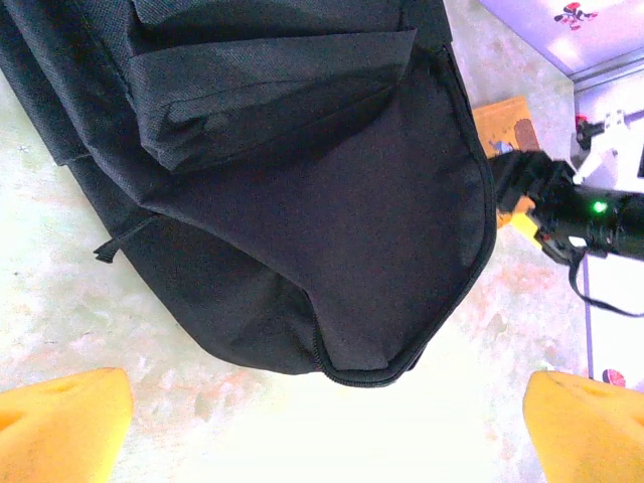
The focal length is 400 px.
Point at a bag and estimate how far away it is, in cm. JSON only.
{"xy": [302, 201], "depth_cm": 23.3}
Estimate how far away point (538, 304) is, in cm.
55.7
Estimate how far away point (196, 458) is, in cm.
25.2
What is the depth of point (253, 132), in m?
0.229
